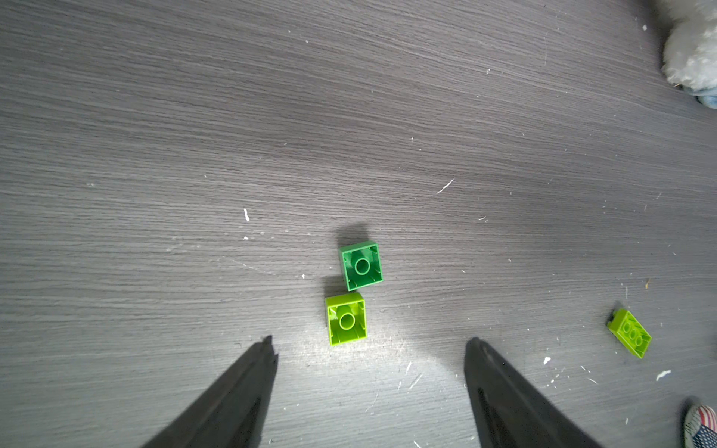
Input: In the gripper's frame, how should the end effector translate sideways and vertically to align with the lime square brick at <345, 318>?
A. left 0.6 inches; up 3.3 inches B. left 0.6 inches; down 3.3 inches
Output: B
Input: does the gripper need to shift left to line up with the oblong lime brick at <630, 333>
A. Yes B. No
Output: B
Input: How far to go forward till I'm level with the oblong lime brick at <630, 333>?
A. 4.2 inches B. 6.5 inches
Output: B
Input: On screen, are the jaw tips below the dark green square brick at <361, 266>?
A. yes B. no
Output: A
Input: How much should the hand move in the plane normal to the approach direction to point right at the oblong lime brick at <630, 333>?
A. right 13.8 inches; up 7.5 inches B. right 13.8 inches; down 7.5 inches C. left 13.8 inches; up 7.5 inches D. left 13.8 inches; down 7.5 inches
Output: B
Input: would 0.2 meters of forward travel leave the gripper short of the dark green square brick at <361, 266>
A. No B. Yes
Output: A
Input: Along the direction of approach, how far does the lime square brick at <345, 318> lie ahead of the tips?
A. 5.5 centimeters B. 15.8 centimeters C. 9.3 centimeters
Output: C
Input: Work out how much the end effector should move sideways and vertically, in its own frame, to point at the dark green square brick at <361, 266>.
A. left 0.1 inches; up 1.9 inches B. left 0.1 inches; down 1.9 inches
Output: B
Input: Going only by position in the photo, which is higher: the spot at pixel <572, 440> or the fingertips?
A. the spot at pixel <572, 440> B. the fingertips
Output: B
